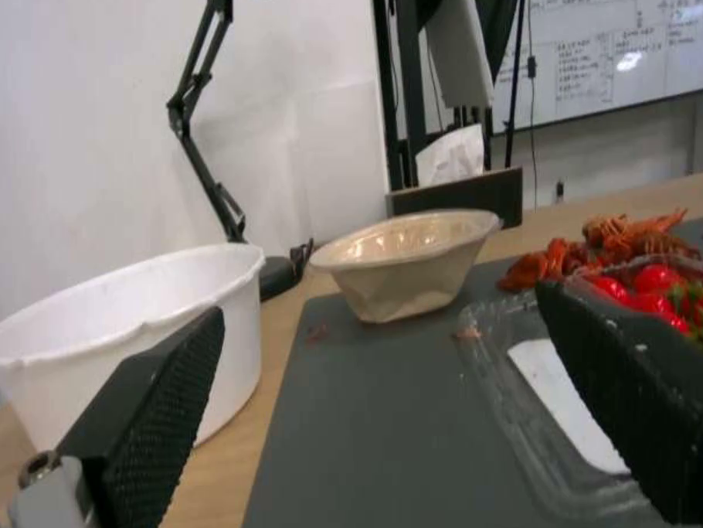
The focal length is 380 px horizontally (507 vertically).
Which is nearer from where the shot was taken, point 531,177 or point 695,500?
point 695,500

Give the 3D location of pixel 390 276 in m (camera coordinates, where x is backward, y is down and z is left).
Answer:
(-0.379, 0.010, -0.039)

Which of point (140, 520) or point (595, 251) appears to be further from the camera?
point (595, 251)

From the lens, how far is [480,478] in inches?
8.61

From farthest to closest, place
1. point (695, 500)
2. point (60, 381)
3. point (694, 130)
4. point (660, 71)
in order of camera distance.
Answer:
1. point (694, 130)
2. point (660, 71)
3. point (60, 381)
4. point (695, 500)

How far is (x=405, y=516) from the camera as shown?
0.208m

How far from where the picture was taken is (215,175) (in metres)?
0.749

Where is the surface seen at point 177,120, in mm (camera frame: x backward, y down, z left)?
(-653, -187, 304)

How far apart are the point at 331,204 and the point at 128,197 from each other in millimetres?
415

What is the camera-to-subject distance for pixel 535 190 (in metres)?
2.791

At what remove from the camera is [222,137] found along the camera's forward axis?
736 millimetres

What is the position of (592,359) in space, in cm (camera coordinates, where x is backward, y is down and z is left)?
(-9.6, 1.8, -6.1)

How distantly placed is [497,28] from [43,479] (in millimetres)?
1445

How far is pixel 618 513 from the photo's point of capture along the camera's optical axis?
181 millimetres

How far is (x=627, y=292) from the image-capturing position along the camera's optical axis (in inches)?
13.18

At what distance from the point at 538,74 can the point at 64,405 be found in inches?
107.95

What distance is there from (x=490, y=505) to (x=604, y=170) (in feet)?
10.587

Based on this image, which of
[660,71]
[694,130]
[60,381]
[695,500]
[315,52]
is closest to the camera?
[695,500]

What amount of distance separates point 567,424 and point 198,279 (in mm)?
378

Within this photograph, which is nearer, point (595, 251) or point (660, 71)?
point (595, 251)

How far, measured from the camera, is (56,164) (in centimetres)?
74.0

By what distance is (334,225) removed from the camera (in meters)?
0.731

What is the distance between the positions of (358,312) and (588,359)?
334mm
